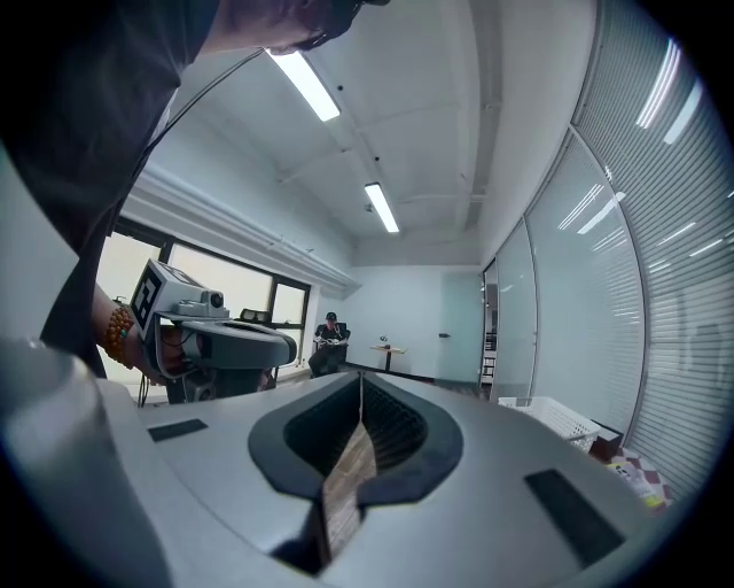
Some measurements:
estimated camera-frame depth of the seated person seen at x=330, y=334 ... 9 feet
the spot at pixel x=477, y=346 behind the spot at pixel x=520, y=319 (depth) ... 5 feet
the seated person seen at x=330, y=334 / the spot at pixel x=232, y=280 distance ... 6 feet
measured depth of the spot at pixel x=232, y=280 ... 7 feet
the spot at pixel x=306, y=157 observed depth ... 7 feet
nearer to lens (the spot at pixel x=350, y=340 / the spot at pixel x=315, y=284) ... the spot at pixel x=315, y=284
